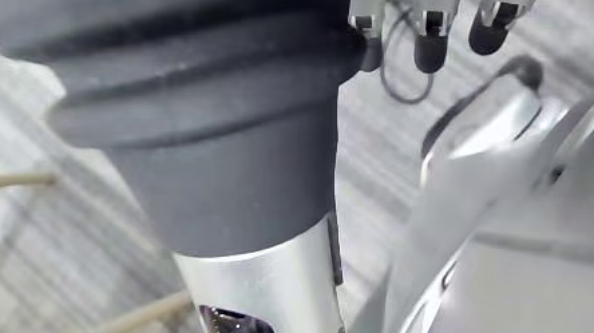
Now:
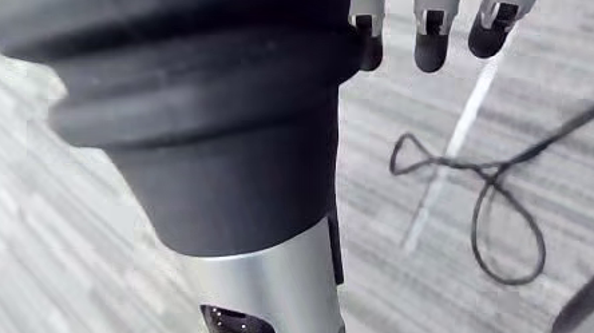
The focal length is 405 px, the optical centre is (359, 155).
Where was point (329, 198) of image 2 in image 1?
on the gripper
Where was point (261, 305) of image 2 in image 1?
on the gripper
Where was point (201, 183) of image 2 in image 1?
on the gripper
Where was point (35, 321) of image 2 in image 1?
out of view
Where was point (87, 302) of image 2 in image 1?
out of view
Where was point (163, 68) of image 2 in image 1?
on the gripper
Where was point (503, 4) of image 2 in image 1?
on the gripper
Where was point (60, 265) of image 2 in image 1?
out of view
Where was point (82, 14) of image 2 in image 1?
on the gripper
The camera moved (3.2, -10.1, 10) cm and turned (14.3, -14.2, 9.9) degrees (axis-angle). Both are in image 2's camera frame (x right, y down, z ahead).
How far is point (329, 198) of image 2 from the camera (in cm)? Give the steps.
Same point in image 1: it moves with the camera, so can't triangulate
Estimated depth ≈ 6.8 cm
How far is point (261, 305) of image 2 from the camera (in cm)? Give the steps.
Same point in image 1: it moves with the camera, so can't triangulate
Estimated depth ≈ 6.2 cm
